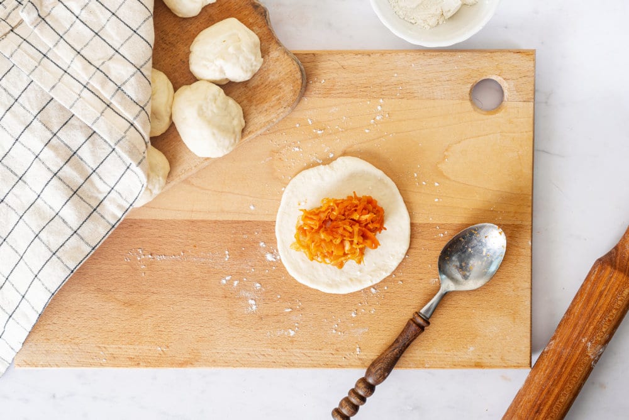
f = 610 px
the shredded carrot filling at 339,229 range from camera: 47.9 centimetres
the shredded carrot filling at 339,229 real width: 5.7 centimetres
